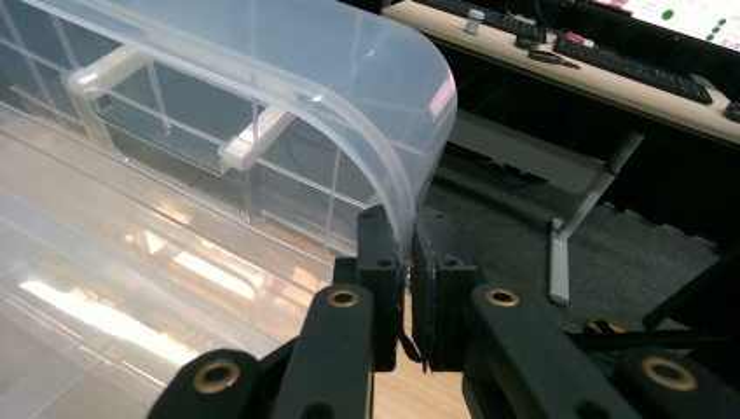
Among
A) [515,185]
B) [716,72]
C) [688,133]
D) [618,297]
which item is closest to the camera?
[688,133]

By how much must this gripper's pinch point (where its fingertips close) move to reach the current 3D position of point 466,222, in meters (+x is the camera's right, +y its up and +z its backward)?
(0.412, -0.050, -1.522)

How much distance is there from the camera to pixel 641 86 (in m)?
1.015

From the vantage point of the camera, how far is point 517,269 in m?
1.475

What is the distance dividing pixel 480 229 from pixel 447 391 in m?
1.331

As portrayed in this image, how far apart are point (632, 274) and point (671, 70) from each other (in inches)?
32.60

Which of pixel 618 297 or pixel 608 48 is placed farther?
pixel 618 297

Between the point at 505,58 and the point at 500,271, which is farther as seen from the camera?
the point at 500,271

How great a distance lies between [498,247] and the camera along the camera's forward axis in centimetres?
155.2

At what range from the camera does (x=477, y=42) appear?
3.243 ft

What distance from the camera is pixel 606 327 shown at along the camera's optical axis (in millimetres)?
1316

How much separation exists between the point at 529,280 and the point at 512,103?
787 millimetres

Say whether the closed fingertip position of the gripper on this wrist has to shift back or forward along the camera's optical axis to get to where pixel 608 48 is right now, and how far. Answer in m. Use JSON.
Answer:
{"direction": "forward", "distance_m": 1.137}

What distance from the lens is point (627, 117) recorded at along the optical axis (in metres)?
0.828

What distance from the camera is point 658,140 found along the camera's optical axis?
81.7cm

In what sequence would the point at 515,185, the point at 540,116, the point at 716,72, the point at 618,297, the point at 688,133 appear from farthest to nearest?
the point at 515,185 → the point at 540,116 → the point at 618,297 → the point at 716,72 → the point at 688,133

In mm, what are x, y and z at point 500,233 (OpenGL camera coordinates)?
(561, -101, -1625)

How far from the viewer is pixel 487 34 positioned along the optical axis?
1.079 metres

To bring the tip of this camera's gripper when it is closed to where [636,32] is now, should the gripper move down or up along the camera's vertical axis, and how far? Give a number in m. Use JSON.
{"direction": "up", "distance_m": 0.579}

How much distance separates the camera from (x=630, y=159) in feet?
5.707

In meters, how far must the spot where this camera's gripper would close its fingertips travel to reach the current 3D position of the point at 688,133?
0.962

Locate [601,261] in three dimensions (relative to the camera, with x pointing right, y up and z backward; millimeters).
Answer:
(987, -219, -1605)

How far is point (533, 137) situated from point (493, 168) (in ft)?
1.717

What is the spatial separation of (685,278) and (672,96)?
103.9 centimetres

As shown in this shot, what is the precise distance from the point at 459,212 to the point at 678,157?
995 mm

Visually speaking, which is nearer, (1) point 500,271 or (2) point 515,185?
(1) point 500,271

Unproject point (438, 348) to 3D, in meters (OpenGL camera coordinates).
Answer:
(0.014, -0.029, -0.079)
